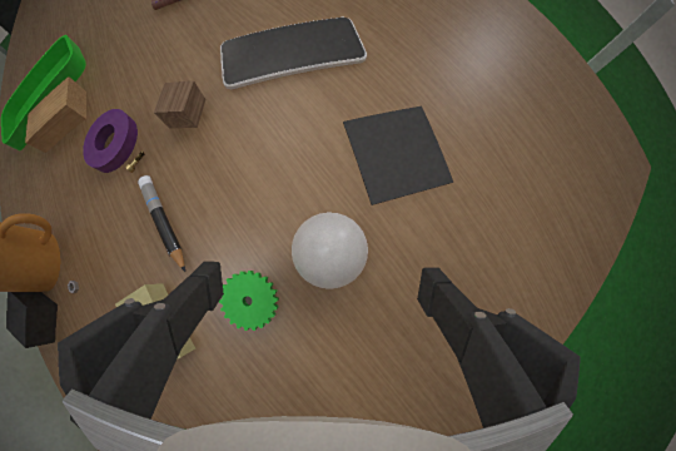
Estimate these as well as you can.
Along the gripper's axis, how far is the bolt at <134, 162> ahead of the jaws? The bolt at <134, 162>: 0.121 meters.
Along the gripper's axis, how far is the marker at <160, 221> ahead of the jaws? The marker at <160, 221>: 0.091 meters.
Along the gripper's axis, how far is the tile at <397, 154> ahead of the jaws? The tile at <397, 154>: 0.128 meters.
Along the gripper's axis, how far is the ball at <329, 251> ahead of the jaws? The ball at <329, 251>: 0.041 meters.
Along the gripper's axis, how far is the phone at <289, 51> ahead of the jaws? The phone at <289, 51>: 0.170 meters.
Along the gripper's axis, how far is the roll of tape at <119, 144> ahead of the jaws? The roll of tape at <119, 144>: 0.118 meters.
